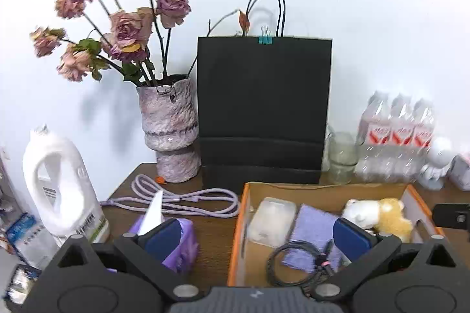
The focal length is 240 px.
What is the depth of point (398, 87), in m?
0.489
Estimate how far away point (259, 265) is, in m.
0.356
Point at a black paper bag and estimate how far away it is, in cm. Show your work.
Position in the image: (263, 106)
Endpoints: (198, 114), (327, 115)
Span in the image = √((327 - 198)² + (115 - 114)²) = 129 px
Real span ≈ 24.7 cm
Distance = focal length × real span / span in the image = 240 × 24.7 / 129 = 46.0 cm
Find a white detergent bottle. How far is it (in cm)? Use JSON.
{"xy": [58, 187], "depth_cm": 29.6}
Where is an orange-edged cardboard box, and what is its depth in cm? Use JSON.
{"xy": [244, 205], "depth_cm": 38.2}
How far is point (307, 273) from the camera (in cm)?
33.6
